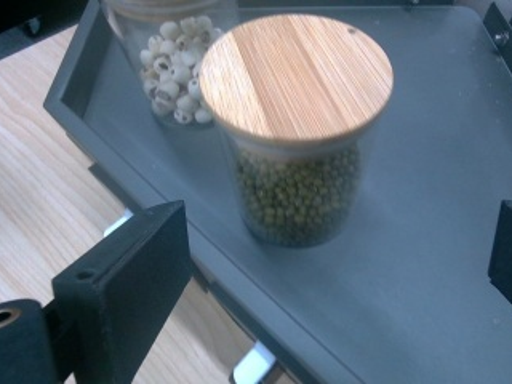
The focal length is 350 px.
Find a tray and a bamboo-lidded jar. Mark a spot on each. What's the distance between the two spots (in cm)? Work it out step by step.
Tray: at (375, 308), depth ≈ 15.7 cm
Bamboo-lidded jar: at (296, 74), depth ≈ 11.6 cm
Offset across the image ≈ 9.8 cm
Depth offset = 15.7 - 11.6 = 4.1 cm
Distance = √(offset across the image² + depth offset²) = √(9.8² + 4.1²) = 10.6 cm
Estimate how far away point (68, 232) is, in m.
0.290
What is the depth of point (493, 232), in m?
0.178
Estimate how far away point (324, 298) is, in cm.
15.9
